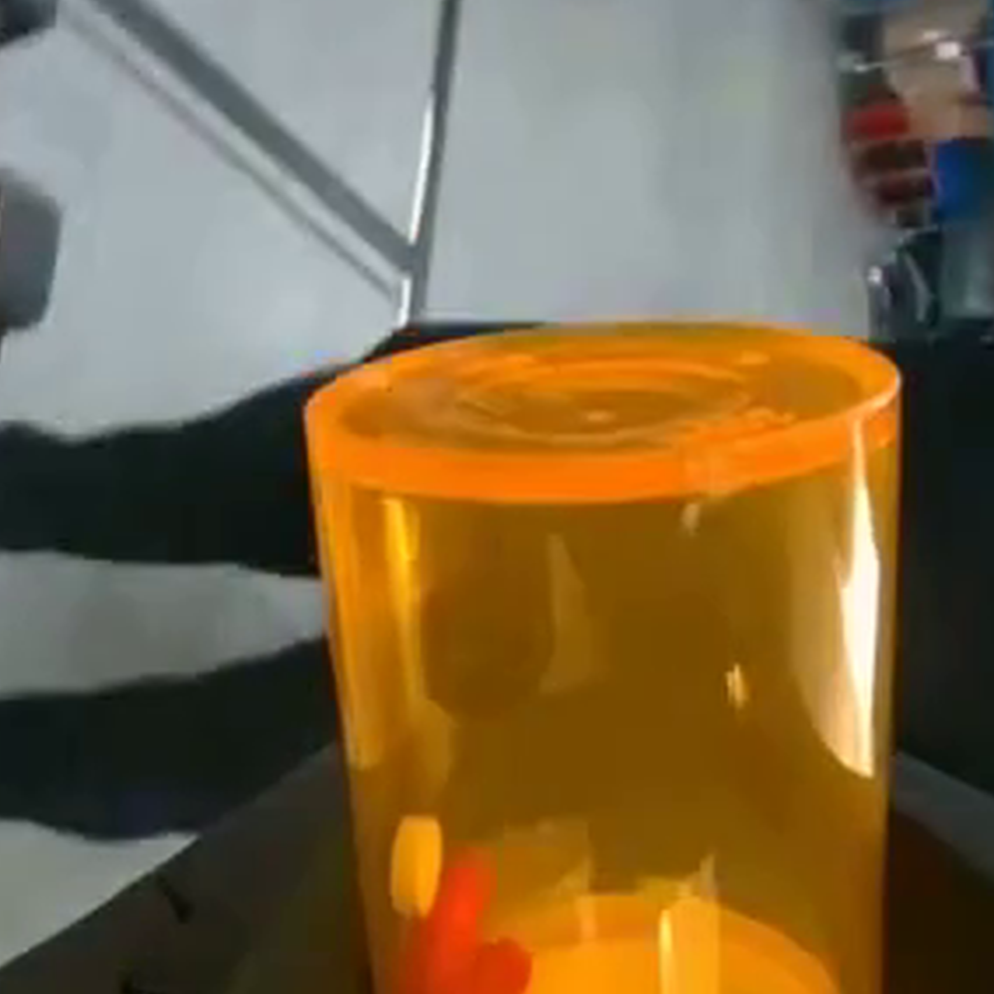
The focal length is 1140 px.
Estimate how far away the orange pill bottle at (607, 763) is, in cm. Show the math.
True size: about 3.9 cm
Edges: (344, 763), (890, 763)
Size in pixels = 890 - 344 = 546 px
Depth = focal length * true size / size in pixels = 1140 * 3.9 / 546 = 8.1 cm
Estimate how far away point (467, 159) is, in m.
2.132
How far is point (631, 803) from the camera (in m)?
0.076
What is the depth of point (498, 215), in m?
2.215
